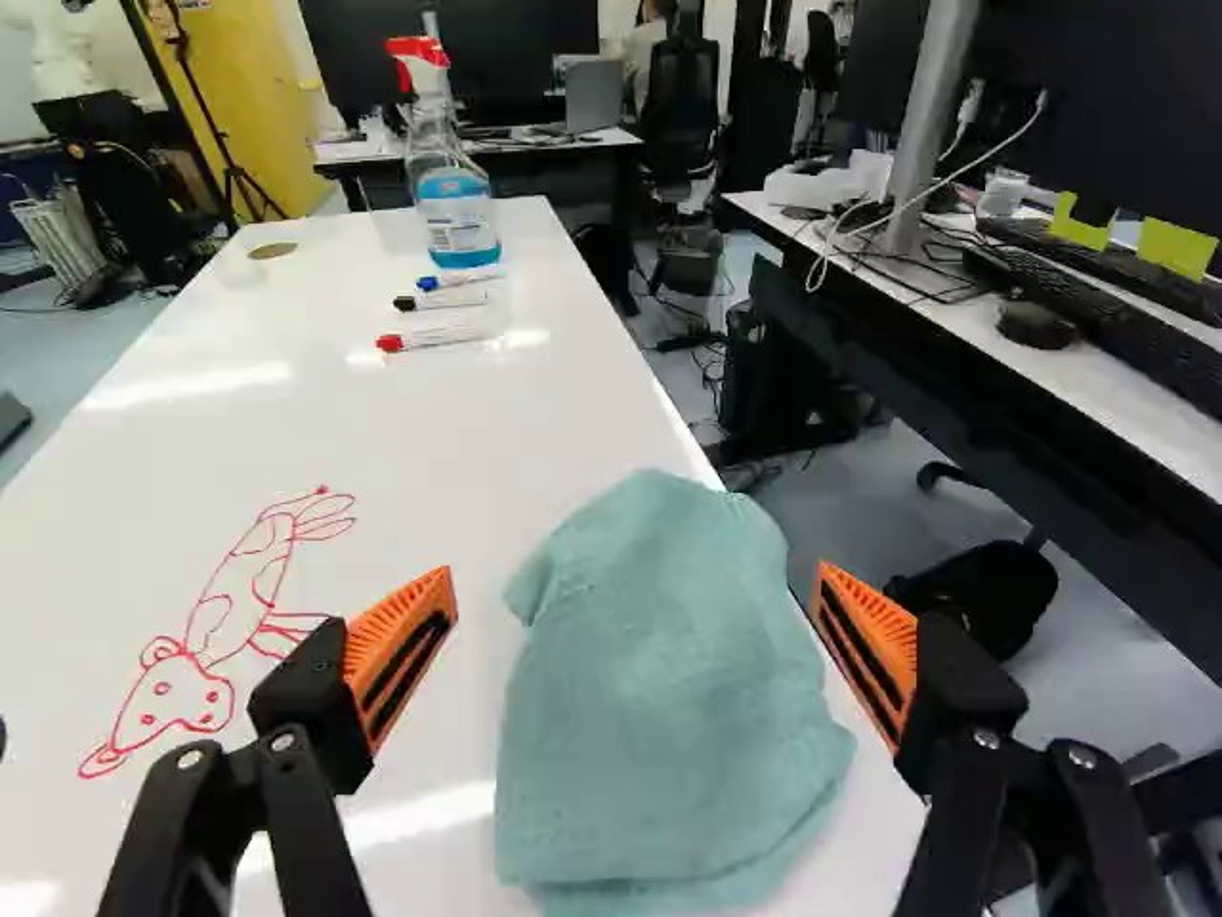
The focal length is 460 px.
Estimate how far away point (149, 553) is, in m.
0.32
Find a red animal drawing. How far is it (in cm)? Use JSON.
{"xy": [235, 619], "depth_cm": 28.5}
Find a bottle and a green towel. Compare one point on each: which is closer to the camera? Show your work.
Bottle: pixel (451, 190), depth ≈ 63.9 cm
Green towel: pixel (673, 765), depth ≈ 17.8 cm
Depths: 17.8 < 63.9
Answer: green towel
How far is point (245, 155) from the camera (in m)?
3.07
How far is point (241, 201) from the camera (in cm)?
318.5
